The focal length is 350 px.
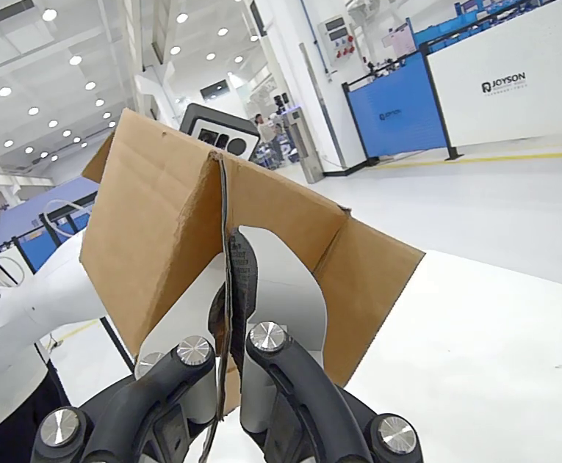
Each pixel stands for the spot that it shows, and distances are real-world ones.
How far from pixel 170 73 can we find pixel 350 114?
120.78 inches

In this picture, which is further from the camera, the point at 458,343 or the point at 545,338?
the point at 458,343

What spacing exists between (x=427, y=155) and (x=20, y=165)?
5.628m

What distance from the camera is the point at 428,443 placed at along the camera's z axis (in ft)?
1.162

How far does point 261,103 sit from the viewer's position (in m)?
5.521

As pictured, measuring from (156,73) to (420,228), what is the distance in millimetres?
5039

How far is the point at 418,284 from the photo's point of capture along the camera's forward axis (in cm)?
63.6

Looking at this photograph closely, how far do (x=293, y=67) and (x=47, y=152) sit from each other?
3809 millimetres

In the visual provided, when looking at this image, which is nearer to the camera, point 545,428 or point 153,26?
point 545,428

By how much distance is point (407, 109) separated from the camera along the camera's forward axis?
386.2 centimetres

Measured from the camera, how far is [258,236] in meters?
0.114

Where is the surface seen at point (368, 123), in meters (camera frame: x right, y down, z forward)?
(0.970, -1.222, 4.352)

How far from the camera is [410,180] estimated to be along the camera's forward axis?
3.589m

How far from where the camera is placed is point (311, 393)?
0.236 ft

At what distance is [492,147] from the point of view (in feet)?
11.368

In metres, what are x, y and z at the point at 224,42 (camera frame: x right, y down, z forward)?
(-0.958, -2.951, 5.724)

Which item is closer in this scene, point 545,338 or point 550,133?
point 545,338

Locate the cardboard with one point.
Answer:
(174, 222)
